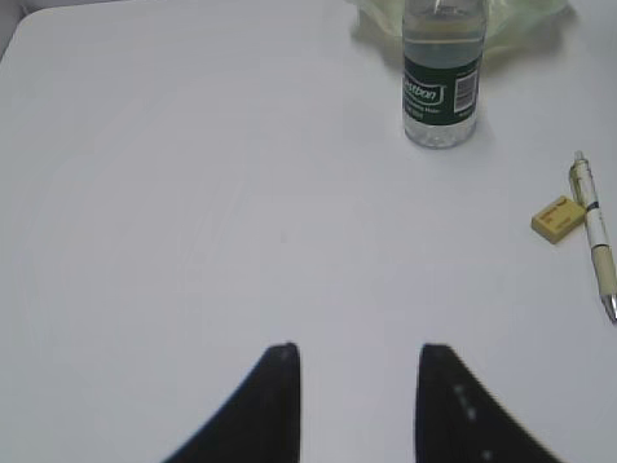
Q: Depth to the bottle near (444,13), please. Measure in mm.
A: About 427 mm.
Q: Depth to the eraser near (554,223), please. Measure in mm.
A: About 433 mm.
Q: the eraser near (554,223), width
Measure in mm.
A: Probably around 22 mm.
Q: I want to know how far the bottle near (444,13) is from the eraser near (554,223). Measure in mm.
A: About 159 mm.
